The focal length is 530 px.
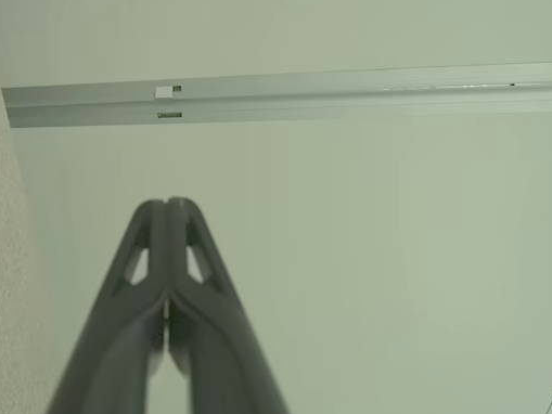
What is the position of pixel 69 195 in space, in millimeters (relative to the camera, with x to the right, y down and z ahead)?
(-318, -19, 791)

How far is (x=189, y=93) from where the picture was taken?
71.8 centimetres

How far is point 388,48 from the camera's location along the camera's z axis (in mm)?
692

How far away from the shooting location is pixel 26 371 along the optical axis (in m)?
0.411

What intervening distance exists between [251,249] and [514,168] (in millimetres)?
378

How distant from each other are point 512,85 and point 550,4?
9.9 cm

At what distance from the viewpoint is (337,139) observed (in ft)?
2.472

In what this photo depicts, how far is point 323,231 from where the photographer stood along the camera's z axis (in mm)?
839

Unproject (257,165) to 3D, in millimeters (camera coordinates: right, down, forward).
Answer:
(-25, -62, 774)

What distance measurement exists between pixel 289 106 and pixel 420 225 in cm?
27.5

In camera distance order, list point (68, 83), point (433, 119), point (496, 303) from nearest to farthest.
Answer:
point (68, 83), point (433, 119), point (496, 303)

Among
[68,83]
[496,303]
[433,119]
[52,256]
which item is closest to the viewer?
[68,83]

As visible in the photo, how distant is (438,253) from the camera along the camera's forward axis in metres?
0.875

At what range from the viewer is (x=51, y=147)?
74.1 cm

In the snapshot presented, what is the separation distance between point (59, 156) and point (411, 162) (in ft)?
1.650

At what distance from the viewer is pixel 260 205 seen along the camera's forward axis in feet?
2.658

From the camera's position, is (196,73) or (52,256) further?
(52,256)

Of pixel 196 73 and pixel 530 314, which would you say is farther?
pixel 530 314

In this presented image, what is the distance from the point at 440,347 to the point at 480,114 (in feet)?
1.444

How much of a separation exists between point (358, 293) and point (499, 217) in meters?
0.232

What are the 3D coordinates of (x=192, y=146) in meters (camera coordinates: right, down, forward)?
(-0.117, -0.089, 0.761)

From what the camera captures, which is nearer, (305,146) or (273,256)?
(305,146)

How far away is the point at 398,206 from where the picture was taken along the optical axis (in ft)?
2.692
